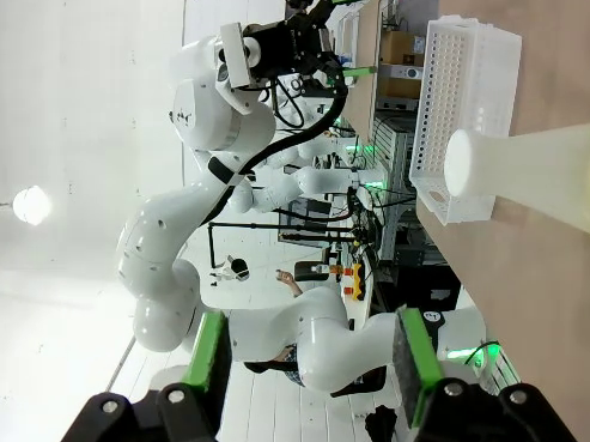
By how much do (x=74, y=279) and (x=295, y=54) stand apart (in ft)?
13.938

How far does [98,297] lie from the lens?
12.656 feet

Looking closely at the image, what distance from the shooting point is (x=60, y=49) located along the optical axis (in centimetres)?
372.8

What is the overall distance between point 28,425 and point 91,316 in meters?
1.340

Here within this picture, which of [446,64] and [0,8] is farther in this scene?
[0,8]

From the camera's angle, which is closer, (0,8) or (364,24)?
(364,24)

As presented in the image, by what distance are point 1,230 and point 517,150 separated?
5387 mm

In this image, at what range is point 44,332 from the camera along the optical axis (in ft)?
10.716

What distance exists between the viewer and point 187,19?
380.8 cm

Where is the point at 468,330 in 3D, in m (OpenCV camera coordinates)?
(0.358, 0.226, 0.823)

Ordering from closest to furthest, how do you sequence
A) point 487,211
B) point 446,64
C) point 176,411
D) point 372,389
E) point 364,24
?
1. point 176,411
2. point 487,211
3. point 446,64
4. point 364,24
5. point 372,389

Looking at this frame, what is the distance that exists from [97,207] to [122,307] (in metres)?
1.307

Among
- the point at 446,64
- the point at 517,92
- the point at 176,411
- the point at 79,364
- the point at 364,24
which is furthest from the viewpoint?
the point at 79,364

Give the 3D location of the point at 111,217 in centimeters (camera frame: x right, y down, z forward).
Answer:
(-206.2, -3.4, 456.0)

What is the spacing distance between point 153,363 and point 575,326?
11.136 ft

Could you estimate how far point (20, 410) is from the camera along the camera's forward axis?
97.78 inches

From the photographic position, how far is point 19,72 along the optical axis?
12.155 ft

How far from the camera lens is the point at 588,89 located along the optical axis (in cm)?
35.5

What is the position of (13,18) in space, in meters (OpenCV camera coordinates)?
(-2.942, -2.084, 3.454)

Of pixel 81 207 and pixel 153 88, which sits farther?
pixel 81 207

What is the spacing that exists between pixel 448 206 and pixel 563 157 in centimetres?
31.4

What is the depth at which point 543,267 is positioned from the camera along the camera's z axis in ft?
1.448

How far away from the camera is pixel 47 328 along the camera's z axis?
3318 mm
